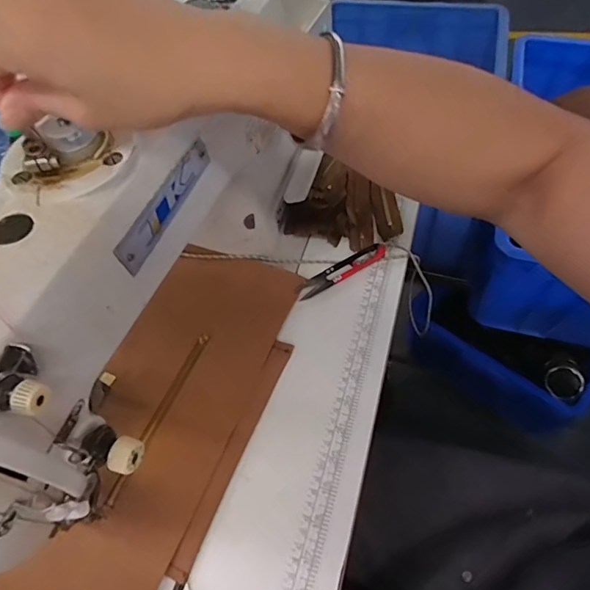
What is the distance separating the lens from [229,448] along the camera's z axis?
386mm

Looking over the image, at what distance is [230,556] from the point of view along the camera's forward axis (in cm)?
34.3

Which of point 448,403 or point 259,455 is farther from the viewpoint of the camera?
point 448,403

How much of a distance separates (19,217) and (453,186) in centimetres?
24.9

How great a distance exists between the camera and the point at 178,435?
1.285ft

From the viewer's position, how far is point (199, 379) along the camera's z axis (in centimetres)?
41.8

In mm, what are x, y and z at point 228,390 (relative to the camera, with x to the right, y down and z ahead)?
(-60, 86, 411)

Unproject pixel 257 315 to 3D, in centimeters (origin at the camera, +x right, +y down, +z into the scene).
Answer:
(-3.6, 2.0, 45.0)

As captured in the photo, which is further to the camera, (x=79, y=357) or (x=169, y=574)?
(x=169, y=574)

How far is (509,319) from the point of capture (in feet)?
2.254

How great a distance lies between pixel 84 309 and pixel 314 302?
244mm

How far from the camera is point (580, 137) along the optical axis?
261mm

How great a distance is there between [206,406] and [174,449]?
4.3 cm

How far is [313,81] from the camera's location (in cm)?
22.7

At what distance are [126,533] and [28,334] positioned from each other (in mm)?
212

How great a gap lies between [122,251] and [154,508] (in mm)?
219

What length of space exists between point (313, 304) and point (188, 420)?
0.159 meters

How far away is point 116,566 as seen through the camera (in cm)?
34.2

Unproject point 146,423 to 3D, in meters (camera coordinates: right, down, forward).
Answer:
(-0.130, 0.113, 0.402)

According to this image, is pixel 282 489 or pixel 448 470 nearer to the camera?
pixel 282 489

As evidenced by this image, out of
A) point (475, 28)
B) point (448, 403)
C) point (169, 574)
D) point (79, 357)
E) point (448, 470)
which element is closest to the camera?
point (79, 357)

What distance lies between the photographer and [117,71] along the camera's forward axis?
0.211 m

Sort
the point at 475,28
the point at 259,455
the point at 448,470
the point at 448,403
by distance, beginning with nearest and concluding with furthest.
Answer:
the point at 259,455 → the point at 448,470 → the point at 475,28 → the point at 448,403
